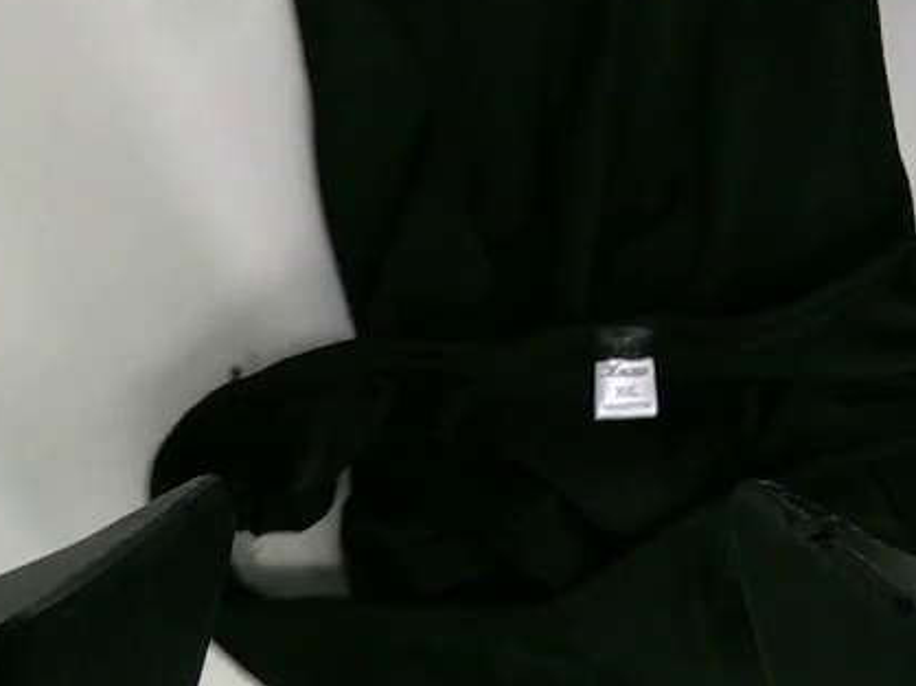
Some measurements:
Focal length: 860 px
Depth estimate for the small white label @ [623, 380], please.
0.268 m
Hey, how wide's the small white label @ [623, 380]?
0.020 m
distance camera the black garment
0.270 m
